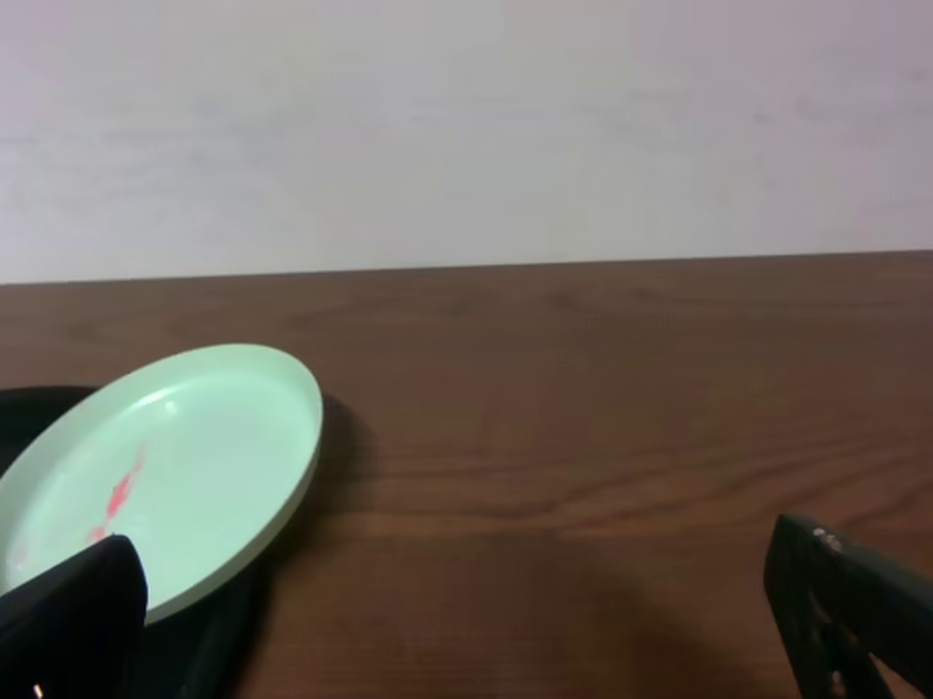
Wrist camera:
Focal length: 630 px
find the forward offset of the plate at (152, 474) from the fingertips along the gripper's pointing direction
21.0 cm
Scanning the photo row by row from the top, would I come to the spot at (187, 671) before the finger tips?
no
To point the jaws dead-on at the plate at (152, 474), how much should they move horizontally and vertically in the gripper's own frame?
left: 15.6 cm, down: 13.4 cm
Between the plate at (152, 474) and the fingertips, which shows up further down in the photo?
the fingertips
